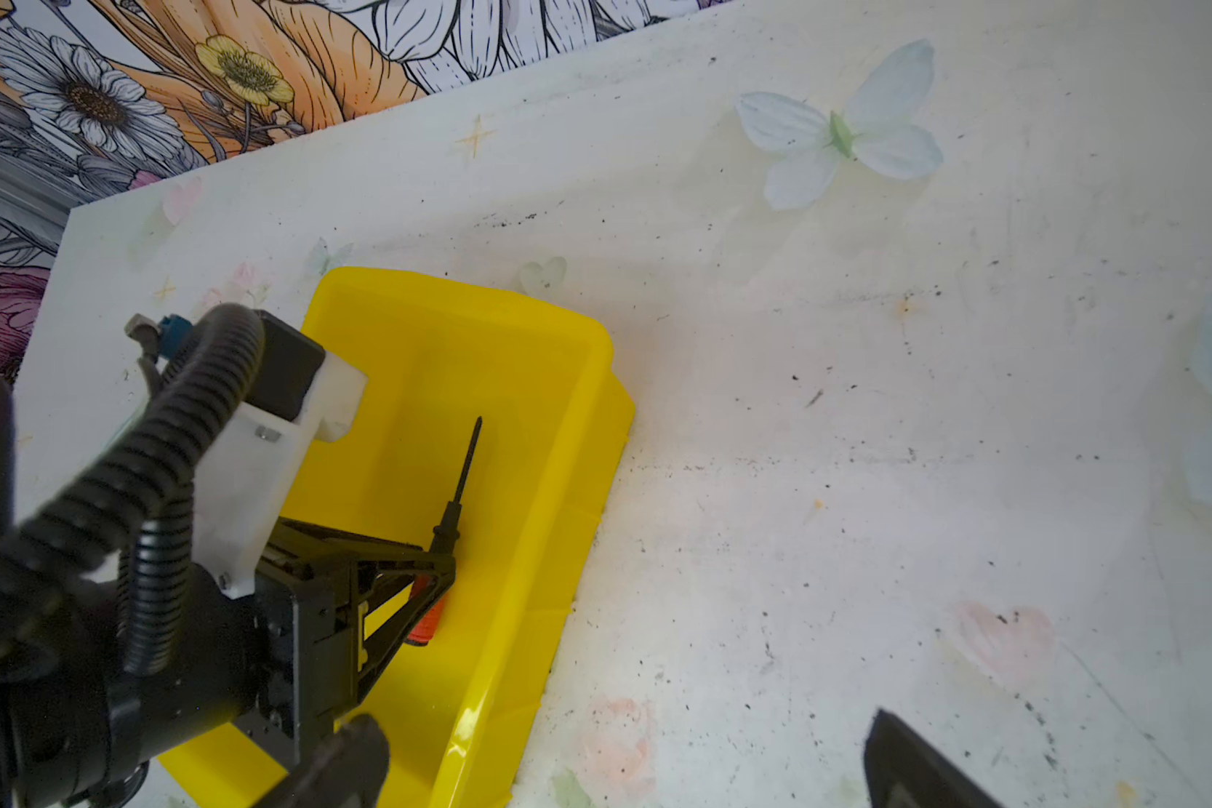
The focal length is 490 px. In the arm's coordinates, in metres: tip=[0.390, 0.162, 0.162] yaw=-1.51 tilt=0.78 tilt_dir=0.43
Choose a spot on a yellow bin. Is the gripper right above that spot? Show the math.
Yellow bin: at (434, 698)
Spot straight below the gripper: (722, 647)
Error right in the picture: about -0.158 m
Error up in the picture: about -0.028 m
Picture right, in the arm's axes = (cos(yaw), sin(yaw)) = (cos(-1.51), sin(-1.51)) = (0.061, -0.998)
Picture up, in the arm's axes = (-sin(yaw), cos(yaw)) = (0.998, 0.061)
Move = error right * picture right + error up * picture up = -0.158 * (0.061, -0.998) + (-0.028) * (0.998, 0.061) = (-0.038, 0.156) m
Target = tip + move = (0.390, 0.162) + (-0.038, 0.156) = (0.352, 0.318) m
Distance to move = sqrt((-0.038)^2 + 0.156^2) = 0.161 m
Lined up (within 0.02 m)? 0.161 >= 0.02, so no
